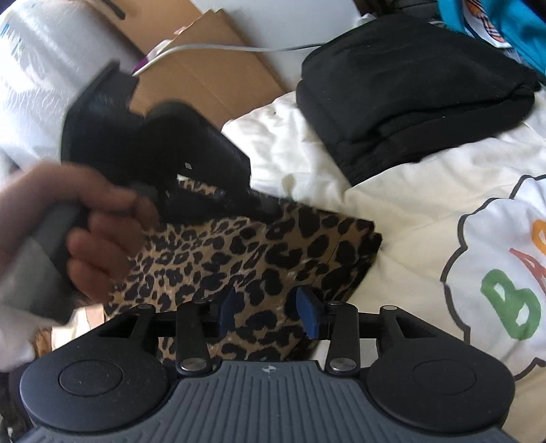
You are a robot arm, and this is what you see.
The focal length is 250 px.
farther of the point at (240, 342) and the leopard-print garment at (259, 252): the leopard-print garment at (259, 252)
foreground pick, the rumpled white T-shirt at (427, 211) vs the point at (136, 382): the point at (136, 382)
depth to the point at (435, 98): 6.5in
